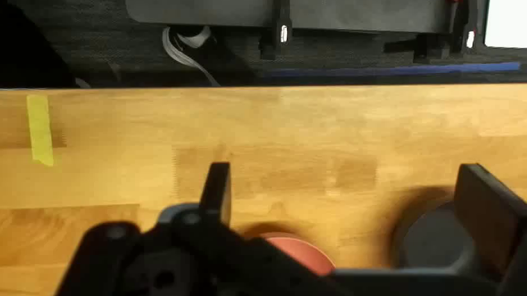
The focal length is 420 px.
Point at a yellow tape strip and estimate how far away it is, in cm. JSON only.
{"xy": [38, 107], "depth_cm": 51.4}
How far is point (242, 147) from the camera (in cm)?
54.5
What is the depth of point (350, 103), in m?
0.550
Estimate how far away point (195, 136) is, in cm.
53.7
